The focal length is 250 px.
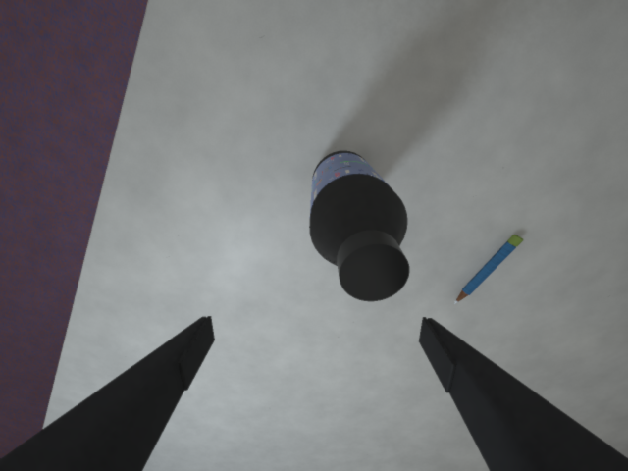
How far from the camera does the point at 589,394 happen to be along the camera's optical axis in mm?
391

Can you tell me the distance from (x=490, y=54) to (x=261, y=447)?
0.662 metres

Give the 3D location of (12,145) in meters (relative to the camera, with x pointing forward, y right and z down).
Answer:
(0.844, -1.024, -0.305)

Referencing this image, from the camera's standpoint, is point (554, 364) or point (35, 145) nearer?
point (554, 364)

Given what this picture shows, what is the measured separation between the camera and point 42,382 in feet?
4.728

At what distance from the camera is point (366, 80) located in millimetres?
203

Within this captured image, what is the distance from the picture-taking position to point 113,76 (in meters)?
0.750

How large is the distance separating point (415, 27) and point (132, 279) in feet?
1.230

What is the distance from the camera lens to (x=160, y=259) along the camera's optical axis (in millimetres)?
283

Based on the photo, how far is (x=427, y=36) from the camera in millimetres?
189

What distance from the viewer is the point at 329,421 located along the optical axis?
0.433 metres

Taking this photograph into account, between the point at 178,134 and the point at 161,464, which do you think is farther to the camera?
the point at 161,464

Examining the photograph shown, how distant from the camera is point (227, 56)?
196 millimetres

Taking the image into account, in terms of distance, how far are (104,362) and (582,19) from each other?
0.641 meters

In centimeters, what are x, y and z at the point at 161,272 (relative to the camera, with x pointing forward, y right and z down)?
(29.2, -17.9, 4.3)

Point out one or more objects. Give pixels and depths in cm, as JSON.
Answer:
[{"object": "pencil", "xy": [490, 266], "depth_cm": 27.4}, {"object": "bottle", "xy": [354, 214], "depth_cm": 12.2}]

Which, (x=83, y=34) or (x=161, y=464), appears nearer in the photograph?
(x=161, y=464)

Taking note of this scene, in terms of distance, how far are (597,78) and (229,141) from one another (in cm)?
30.9
